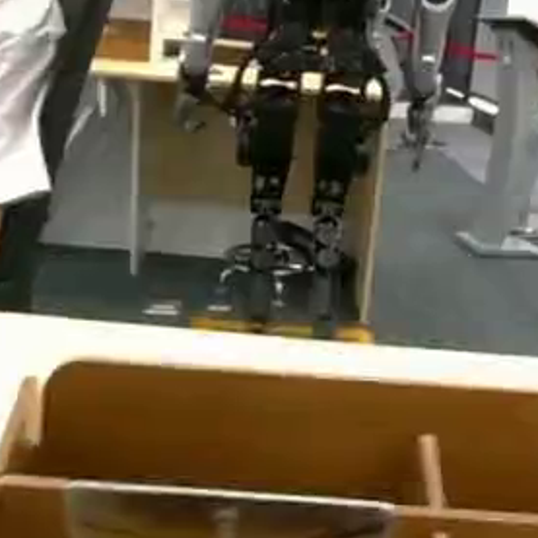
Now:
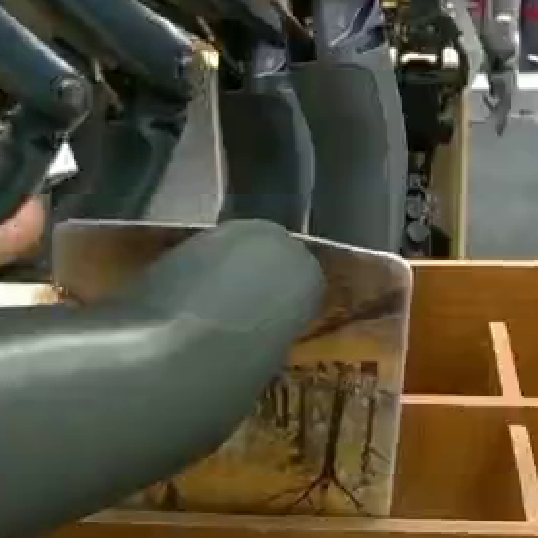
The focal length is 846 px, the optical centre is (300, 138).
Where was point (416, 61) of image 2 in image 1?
[340, 92]
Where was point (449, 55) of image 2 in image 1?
[373, 88]
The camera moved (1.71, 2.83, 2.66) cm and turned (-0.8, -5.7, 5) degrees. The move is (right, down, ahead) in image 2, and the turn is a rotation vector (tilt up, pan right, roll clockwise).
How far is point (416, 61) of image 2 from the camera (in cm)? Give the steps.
Same point in image 1: (340, 92)
Lens distortion: small
With the camera's turn undone = (340, 92) rotated by (0.8, 5.7, -5) degrees = (420, 73)
Shift in y = 73 - 61 = 12 px
Pixels from centre = 73 - 138 = -65 px
Depth = (focal length · move down - pixels from centre · move ahead) / shift = (846 · 2.83 - (-65) · 2.66) / 12 = (2394.18 - (-172.9)) / 12 = 2567.08 / 12 = 213.9 cm
